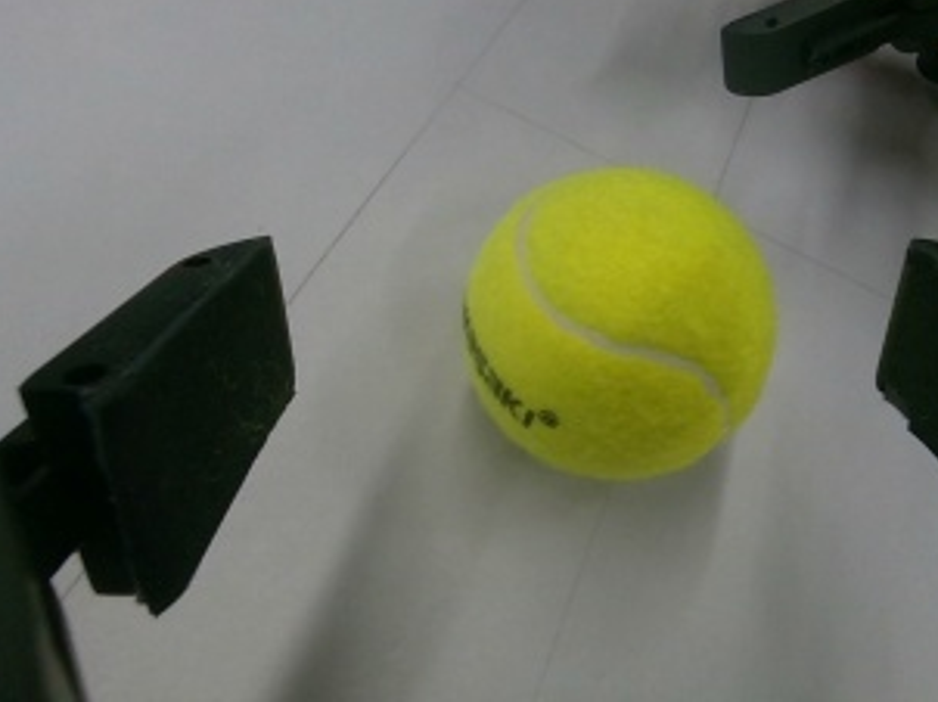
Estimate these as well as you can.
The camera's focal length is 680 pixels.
For the tennis ball, the width is 6.1 centimeters.
